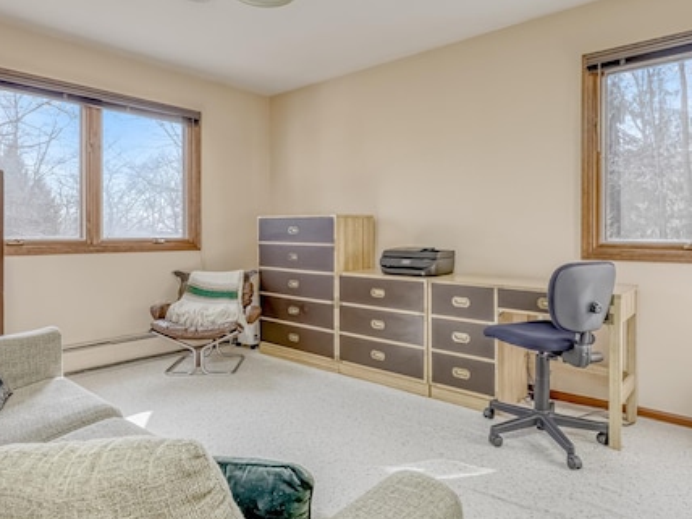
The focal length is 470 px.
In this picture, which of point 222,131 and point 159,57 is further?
point 222,131

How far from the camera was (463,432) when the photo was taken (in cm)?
268

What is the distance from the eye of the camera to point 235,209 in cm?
475

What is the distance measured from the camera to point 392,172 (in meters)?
4.00

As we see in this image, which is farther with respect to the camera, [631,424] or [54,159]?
[54,159]

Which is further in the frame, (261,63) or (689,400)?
(261,63)

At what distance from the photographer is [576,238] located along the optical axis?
10.0ft

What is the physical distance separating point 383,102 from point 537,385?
2576 millimetres

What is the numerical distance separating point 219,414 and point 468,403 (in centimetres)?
156

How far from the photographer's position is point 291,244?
13.3 ft

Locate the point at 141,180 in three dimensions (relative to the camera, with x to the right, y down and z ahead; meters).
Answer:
(-1.79, -0.70, 4.08)

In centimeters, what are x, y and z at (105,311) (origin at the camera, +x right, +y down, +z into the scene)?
(-194, 41, 383)

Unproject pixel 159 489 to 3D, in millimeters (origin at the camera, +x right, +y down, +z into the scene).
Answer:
(-268, 328, 689)

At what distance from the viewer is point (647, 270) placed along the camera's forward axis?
9.27ft

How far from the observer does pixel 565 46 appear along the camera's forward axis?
304cm

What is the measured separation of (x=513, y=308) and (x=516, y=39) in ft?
6.13

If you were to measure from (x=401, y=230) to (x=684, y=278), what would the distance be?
1.96 m

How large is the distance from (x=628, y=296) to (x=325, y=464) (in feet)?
6.04

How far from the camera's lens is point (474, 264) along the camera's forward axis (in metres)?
3.53

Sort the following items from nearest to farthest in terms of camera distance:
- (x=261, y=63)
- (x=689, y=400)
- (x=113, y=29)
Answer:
(x=689, y=400) < (x=113, y=29) < (x=261, y=63)

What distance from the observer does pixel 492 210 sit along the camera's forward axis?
343cm

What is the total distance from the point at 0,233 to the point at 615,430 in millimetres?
3626

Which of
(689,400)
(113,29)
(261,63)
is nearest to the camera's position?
(689,400)
